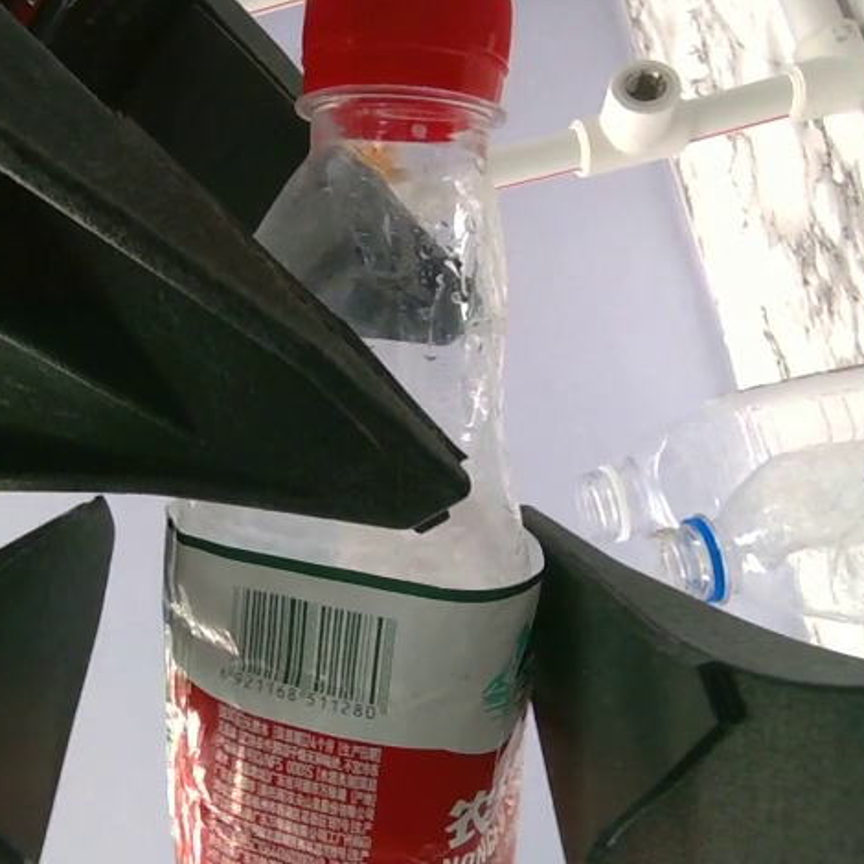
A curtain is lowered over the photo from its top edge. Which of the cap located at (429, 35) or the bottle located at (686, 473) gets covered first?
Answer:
the cap
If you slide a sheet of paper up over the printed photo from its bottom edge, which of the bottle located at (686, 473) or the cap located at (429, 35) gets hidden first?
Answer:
the bottle
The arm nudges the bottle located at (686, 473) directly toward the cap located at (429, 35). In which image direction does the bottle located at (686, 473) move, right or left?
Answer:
left
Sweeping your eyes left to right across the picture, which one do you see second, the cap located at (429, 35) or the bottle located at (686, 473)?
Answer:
the bottle
